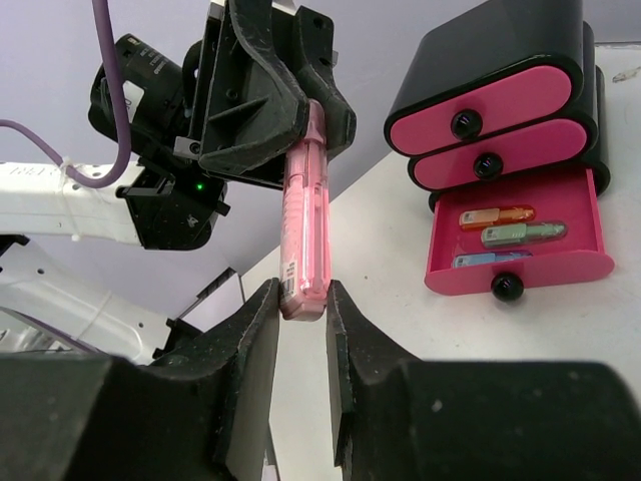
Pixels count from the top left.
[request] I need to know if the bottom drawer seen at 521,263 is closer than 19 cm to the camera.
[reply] No.
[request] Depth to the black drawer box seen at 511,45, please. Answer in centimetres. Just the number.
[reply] 36.3
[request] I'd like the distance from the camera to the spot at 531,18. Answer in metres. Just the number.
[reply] 0.378
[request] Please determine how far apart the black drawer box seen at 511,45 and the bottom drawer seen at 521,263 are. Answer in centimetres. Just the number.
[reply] 20.5
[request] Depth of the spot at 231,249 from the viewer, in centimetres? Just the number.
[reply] 82.1
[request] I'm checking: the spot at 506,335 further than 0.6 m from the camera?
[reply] No.
